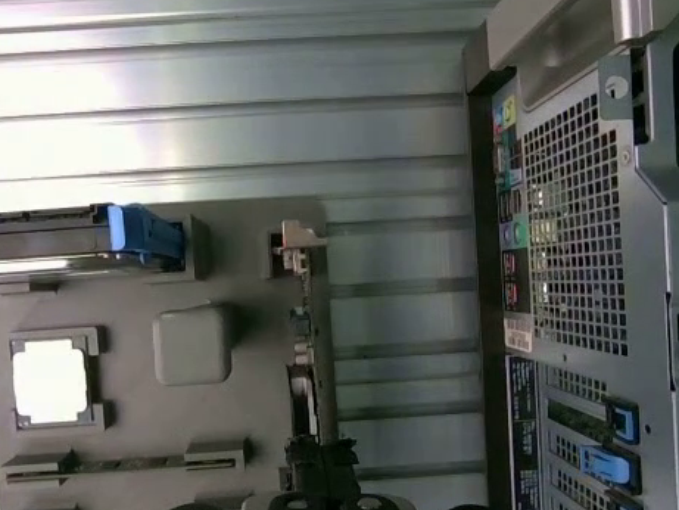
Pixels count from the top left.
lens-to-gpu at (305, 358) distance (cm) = 29.5
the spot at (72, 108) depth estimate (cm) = 36.2
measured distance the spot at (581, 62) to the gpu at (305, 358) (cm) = 18.7
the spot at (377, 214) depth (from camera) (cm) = 37.6
